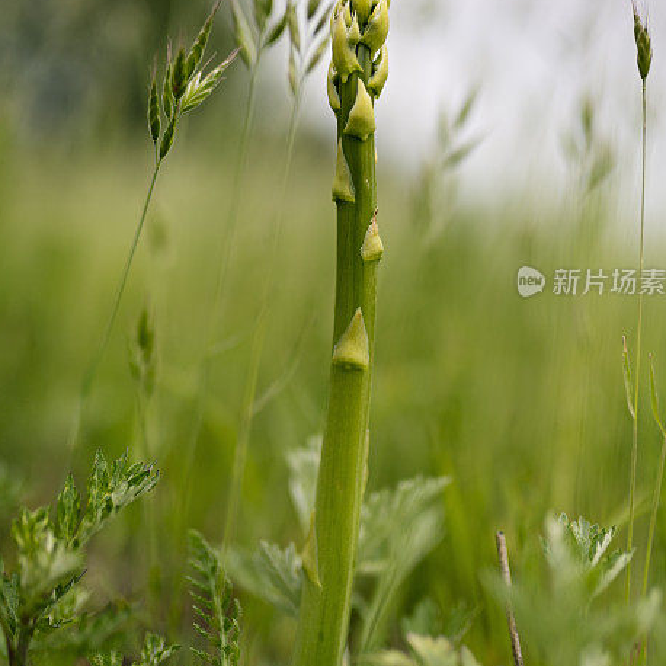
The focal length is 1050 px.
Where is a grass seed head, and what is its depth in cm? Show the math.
Location: (642, 44)
Edges: (634, 3), (644, 80)
Apparent size = √((644 − 634)² + (80 − 3)²) = 78 px
True size ≈ 1.9 cm
Depth = focal length × true size ÷ apparent size = 1050 × 1.9 ÷ 78 = 25.6 cm
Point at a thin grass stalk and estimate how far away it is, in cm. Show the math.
Location: (639, 342)
Edges: (626, 595), (643, 80)
Apparent size = √((643 − 626)² + (595 − 80)²) = 515 px
True size ≈ 12.4 cm
Depth = focal length × true size ÷ apparent size = 1050 × 12.4 ÷ 515 = 25.3 cm
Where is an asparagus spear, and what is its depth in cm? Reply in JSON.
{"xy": [351, 356], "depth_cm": 25.0}
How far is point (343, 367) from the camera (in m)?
0.252
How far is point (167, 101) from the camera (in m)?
0.259
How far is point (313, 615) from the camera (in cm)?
25.9
